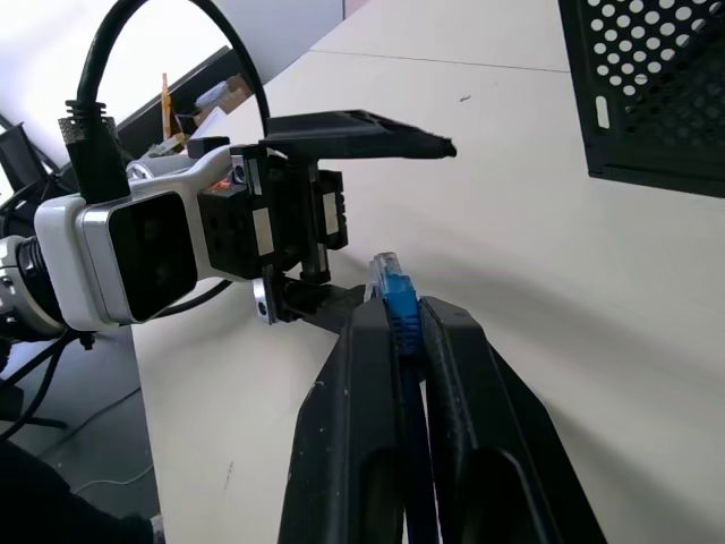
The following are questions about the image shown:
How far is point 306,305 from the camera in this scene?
0.193 m

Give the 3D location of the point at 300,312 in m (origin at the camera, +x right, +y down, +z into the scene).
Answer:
(-0.024, 0.018, 0.194)

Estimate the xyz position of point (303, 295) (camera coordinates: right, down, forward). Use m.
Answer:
(-0.024, 0.010, 0.195)

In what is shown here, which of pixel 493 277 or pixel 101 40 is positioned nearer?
pixel 101 40

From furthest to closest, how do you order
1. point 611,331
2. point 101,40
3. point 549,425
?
1. point 611,331
2. point 101,40
3. point 549,425

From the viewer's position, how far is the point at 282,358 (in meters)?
0.256

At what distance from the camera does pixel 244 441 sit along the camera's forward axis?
0.231 metres

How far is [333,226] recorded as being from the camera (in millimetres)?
196

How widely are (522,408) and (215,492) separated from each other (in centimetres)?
20.3

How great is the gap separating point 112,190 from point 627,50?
20.4cm

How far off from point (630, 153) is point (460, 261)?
0.322 feet

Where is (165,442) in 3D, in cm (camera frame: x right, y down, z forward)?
(-11.2, 10.0, 25.9)

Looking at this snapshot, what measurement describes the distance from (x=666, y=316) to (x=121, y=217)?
0.686ft

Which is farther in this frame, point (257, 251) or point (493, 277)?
point (493, 277)

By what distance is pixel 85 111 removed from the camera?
0.475ft

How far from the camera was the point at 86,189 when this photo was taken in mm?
150

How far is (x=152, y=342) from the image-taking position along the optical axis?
331 mm

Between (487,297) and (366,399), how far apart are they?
6.89 inches

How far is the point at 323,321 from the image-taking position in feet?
0.614

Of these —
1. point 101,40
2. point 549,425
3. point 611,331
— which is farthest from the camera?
point 611,331

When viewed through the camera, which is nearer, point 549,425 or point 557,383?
point 549,425

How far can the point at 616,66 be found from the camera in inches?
7.31

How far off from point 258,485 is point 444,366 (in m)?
0.175
